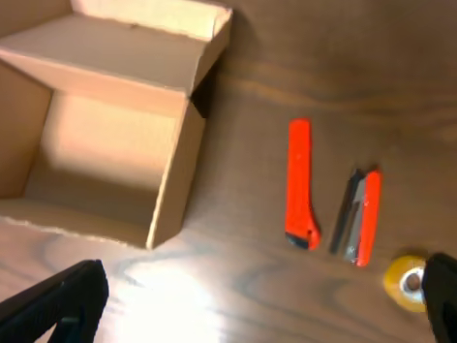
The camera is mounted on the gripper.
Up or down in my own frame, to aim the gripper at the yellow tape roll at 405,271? down
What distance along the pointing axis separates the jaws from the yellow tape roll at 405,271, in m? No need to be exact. 0.19 metres
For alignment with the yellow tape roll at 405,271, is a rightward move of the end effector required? yes
